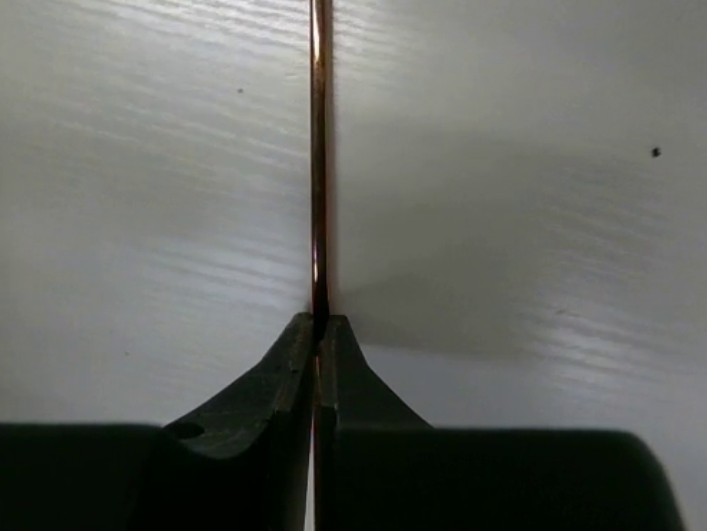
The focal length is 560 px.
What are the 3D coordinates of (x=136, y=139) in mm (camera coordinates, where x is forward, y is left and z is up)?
(136, 53, 31)

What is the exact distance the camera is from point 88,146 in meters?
0.14

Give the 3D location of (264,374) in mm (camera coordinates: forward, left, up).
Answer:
(100, 16, -19)

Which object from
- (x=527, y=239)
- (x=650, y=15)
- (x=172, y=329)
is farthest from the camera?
(x=172, y=329)

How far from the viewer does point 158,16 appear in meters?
0.12

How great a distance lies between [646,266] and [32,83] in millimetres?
154

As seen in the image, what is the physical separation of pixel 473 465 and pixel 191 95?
0.389ft

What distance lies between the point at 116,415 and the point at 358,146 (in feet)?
0.38

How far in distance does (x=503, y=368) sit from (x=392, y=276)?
39 mm

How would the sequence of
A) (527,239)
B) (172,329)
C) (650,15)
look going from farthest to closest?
(172,329) > (527,239) > (650,15)

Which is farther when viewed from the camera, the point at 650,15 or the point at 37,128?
the point at 37,128

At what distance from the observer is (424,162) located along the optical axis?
0.13 m

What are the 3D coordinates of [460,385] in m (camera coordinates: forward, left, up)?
(0.154, -0.029, -0.033)

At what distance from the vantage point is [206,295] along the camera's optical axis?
15.2 cm

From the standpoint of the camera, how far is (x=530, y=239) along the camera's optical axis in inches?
5.28

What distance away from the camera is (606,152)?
12.4 cm

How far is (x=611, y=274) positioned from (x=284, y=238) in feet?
0.26

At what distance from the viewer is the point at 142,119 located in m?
0.13

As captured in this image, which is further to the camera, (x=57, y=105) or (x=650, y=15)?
(x=57, y=105)

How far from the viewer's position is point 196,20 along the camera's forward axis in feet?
0.40

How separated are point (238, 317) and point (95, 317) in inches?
1.70

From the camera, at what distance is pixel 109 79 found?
0.429ft

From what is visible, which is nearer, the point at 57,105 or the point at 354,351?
the point at 354,351
